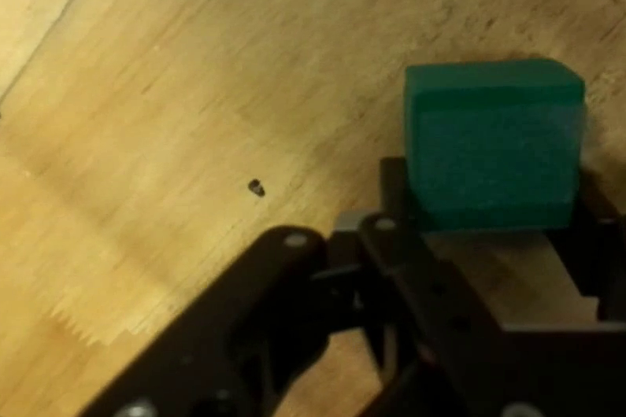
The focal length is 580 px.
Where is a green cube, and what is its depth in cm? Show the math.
Location: (494, 112)
Edges: (406, 146), (580, 143)
Apparent span = √((580 - 406)² + (146 - 143)²) = 174 px
Actual span ≈ 4.1 cm
Distance = focal length · actual span / apparent span = 580 · 4.1 / 174 = 13.7 cm
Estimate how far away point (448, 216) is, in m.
0.144
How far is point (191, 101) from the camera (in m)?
0.184
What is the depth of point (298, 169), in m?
0.185
